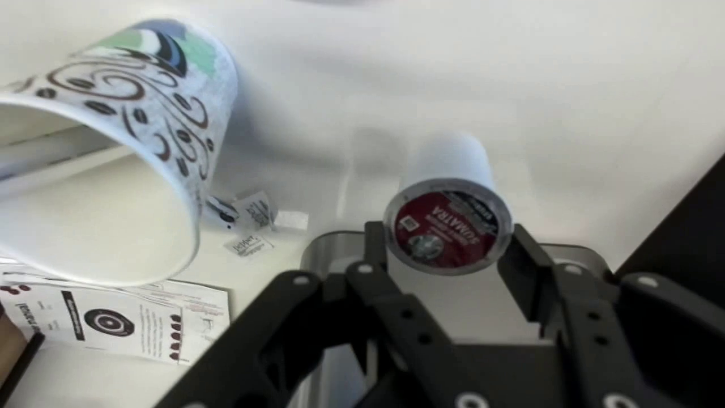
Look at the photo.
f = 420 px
Input: What depth would a depth sensor at the camera report for the small cup at (447, 210)?
A: 15cm B: 8cm
Output: A
Input: Tell me how far into the scene the surface at (676, 247) sits, measured from the camera.
A: 29cm B: 60cm
Output: A
Input: Tell me the distance from the viewpoint to the surface at (3, 279).
A: 17cm B: 135cm C: 34cm D: 68cm
Output: C
Input: Estimate depth: the surface at (432, 367).
A: 8cm B: 17cm
Output: A
